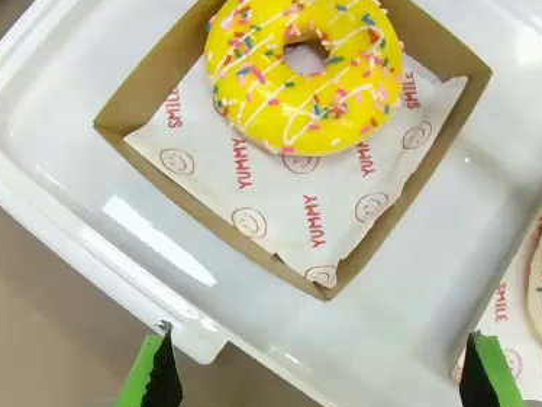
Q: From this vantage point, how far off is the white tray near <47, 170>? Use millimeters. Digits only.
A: 235
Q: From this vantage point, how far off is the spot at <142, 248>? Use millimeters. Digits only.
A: 234
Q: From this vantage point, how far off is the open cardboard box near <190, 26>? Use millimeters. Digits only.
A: 236
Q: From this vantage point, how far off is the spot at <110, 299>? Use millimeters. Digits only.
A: 241
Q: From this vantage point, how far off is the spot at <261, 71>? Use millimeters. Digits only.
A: 226
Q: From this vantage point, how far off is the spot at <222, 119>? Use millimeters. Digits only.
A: 253
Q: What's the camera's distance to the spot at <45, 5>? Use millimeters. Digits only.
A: 240
